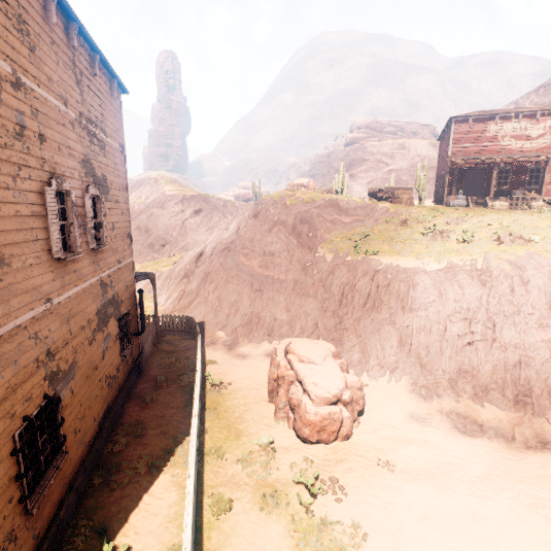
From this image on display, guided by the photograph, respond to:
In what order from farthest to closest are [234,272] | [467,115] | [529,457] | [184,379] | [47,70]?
[467,115] → [234,272] → [184,379] → [529,457] → [47,70]

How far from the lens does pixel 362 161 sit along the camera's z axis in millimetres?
60812

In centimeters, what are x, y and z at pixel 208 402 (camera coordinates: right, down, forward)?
(-247, 467, 1190)

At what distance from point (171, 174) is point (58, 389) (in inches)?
2849

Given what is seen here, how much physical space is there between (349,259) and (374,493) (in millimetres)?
11712

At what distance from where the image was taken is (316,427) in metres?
9.59

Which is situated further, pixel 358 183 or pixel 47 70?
pixel 358 183

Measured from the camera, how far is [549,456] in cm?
952

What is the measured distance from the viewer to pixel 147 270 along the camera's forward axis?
97.2ft

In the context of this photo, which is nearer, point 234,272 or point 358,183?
point 234,272

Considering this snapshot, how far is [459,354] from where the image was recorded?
1307 centimetres

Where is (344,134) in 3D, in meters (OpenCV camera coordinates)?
(15.22, -31.23, 74.71)

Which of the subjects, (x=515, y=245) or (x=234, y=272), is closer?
(x=515, y=245)

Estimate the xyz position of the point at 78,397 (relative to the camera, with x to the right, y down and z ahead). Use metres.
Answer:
(-4.60, 2.84, 7.50)

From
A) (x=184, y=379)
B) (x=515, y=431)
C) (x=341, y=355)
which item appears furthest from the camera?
(x=341, y=355)

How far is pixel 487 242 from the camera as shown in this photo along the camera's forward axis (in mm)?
15947

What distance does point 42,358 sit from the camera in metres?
6.01

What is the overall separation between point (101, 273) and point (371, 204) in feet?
65.1

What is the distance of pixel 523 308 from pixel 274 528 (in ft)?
38.6

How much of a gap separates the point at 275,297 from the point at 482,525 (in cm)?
1295

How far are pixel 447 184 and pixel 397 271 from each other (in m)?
14.9

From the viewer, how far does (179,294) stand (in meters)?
23.7

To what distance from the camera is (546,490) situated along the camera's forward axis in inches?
328
